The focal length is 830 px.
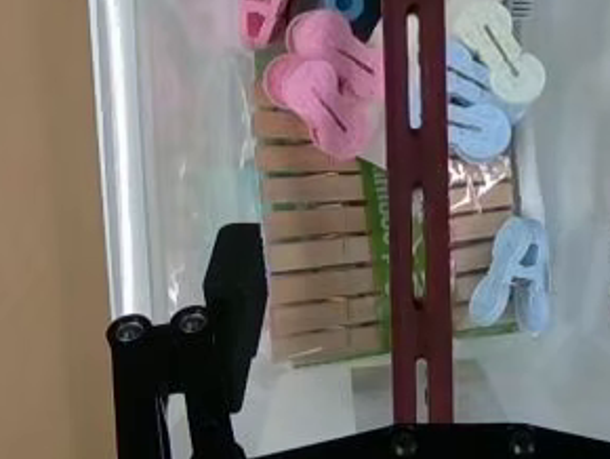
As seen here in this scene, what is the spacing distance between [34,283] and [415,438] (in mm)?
377

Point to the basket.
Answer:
(169, 36)

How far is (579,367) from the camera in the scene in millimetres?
415

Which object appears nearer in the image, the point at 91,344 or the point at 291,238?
the point at 291,238

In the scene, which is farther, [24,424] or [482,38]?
[24,424]

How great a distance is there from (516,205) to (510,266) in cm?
3.5

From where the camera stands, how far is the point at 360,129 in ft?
1.194

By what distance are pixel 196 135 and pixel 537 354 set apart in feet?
0.665

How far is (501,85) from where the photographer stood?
36.8cm

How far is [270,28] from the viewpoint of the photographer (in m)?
0.381

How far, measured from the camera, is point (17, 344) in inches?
18.54

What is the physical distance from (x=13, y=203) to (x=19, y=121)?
44 millimetres

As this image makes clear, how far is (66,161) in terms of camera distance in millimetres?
456

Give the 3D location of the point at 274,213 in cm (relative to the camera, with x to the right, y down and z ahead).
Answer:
(-1.3, -0.8, 37.8)

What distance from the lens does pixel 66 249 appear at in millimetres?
463

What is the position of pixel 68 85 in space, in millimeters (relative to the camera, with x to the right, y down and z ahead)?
(-126, -78, 449)

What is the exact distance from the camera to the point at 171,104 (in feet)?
1.322
